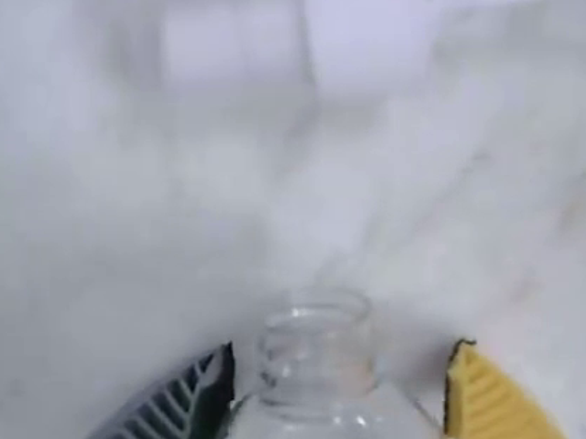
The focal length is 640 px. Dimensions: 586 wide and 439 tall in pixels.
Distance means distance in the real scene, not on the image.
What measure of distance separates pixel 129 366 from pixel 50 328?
0.059 feet

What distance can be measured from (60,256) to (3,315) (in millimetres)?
18

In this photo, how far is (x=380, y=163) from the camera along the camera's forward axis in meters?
0.12

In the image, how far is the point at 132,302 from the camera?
13.1 centimetres

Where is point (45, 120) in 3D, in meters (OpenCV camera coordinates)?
(-0.047, -0.019, 0.124)

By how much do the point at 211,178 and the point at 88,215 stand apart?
0.03 metres

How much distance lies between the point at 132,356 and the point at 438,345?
0.06 metres

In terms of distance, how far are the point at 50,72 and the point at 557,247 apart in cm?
10.3

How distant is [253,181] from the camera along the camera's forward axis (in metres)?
0.12

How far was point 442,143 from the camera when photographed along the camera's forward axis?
0.403ft

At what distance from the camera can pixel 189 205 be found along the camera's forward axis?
12.7cm

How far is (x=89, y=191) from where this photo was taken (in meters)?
0.13

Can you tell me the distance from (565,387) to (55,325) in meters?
0.11

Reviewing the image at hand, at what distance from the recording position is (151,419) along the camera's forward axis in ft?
0.33

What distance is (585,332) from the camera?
0.13 metres

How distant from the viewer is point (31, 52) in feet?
0.40

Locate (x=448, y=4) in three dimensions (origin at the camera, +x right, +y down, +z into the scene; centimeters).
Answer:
(2.8, -3.8, 11.8)

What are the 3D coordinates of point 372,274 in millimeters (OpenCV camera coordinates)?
(16, 11, 128)
